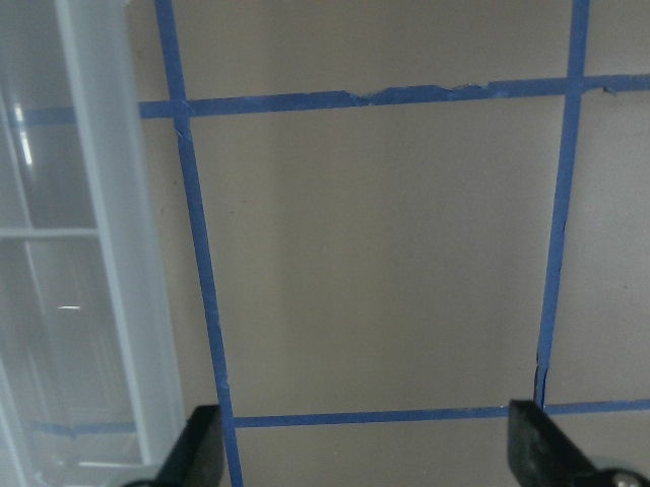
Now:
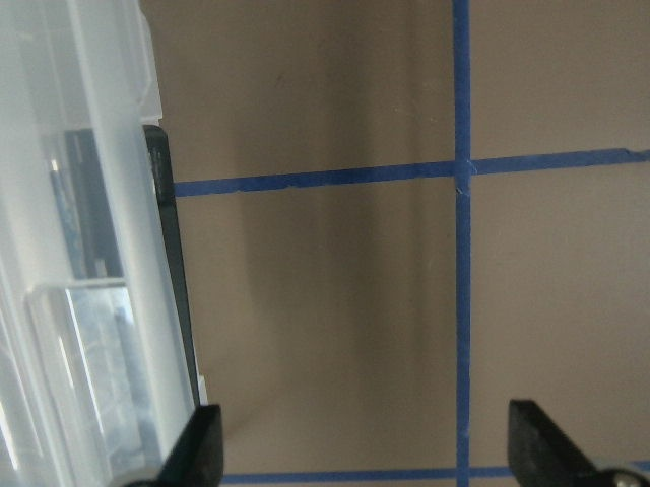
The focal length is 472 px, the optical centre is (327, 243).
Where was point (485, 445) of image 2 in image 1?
[246, 397]
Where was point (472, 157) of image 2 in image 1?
[188, 97]
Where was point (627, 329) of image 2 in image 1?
[369, 280]
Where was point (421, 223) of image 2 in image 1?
[146, 168]
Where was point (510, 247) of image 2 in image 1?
[241, 194]
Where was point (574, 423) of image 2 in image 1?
[330, 374]
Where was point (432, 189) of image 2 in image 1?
[151, 131]
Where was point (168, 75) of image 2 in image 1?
out of view
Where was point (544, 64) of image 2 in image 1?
out of view
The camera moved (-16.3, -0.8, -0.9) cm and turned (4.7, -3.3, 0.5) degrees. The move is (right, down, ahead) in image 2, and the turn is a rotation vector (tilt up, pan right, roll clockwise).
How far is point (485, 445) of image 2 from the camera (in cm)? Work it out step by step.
Same point in image 1: (246, 397)
Lens distortion: small
Without the rotation = (246, 397) rotated by (-4.7, 3.3, -0.5) degrees = (273, 440)
Shift in x = 273 − 485 = -212 px
Pixels from centre = 273 − 327 = -54 px
Depth = (focal length × move right − pixels from centre × move ahead) / shift = (472 × (-16.3) − (-54) × (-0.9)) / (-212) = (-7693.6 − 48.6) / (-212) = -7742.2 / (-212) = 36.5 cm
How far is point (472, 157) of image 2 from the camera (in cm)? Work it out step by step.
Same point in image 1: (188, 97)
Lens distortion: small
Without the rotation = (188, 97) rotated by (-4.7, 3.3, -0.5) degrees = (219, 141)
Shift in x = 219 − 472 = -253 px
Pixels from centre = 219 − 327 = -108 px
Depth = (focal length × move right − pixels from centre × move ahead) / shift = (472 × (-16.3) − (-108) × (-0.9)) / (-253) = (-7693.6 − 97.2) / (-253) = -7790.8 / (-253) = 30.8 cm
